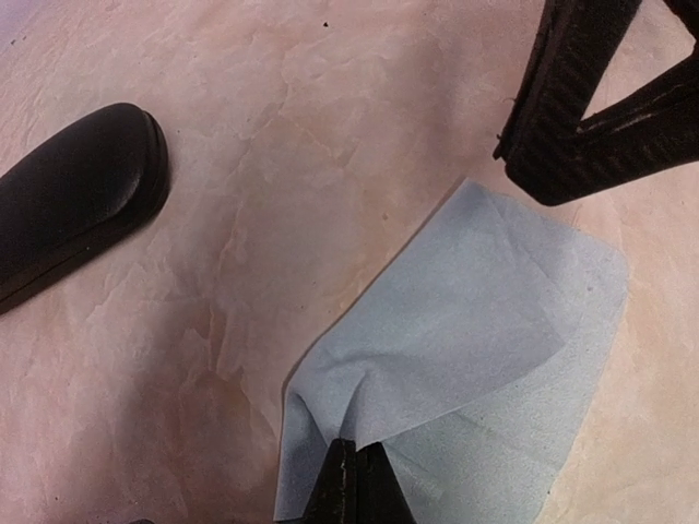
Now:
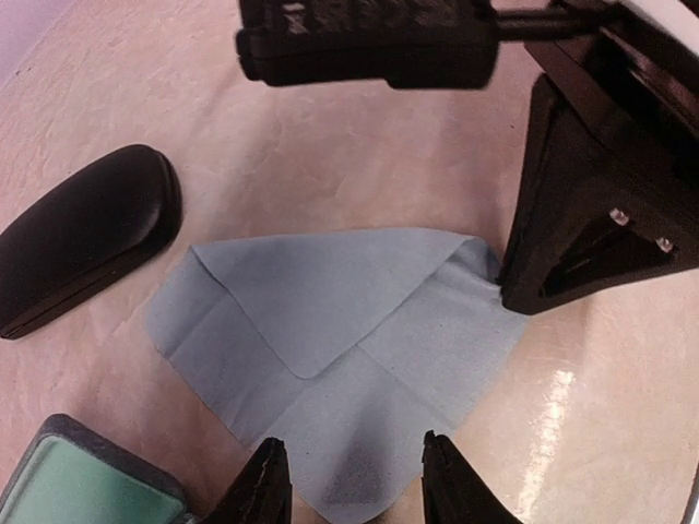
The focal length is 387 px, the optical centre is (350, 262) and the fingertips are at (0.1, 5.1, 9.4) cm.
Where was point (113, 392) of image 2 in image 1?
[84, 385]
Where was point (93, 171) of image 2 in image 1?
[70, 135]
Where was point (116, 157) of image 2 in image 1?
[97, 117]
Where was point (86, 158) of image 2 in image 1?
[71, 124]
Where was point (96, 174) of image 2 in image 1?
[73, 137]
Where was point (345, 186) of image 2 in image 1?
[359, 154]
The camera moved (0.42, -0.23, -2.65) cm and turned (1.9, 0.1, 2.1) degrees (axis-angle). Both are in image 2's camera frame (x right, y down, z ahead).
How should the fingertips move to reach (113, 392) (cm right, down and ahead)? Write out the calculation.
Same point in image 1: (84, 385)
Lens distortion: too large to triangulate
Depth by eye ≈ 15.6 cm
Right of the camera ≈ -11.5 cm
Down from the camera ≈ 6.3 cm
Offset = (right, down, depth) - fingertips = (-11.5, 6.3, 15.6) - (0.1, 5.1, 9.4) = (-11.6, 1.2, 6.2) cm
If I closed now, would that point be between the fingertips? no
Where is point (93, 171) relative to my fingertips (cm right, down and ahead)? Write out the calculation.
Same point in image 1: (70, 135)
Lens distortion: too large to triangulate
Depth by eye ≈ 16.0 cm
Right of the camera ≈ -12.9 cm
Down from the camera ≈ -4.5 cm
Offset = (right, down, depth) - fingertips = (-12.9, -4.5, 16.0) - (0.1, 5.1, 9.4) = (-13.0, -9.6, 6.6) cm
If I closed now, would that point be between the fingertips? no
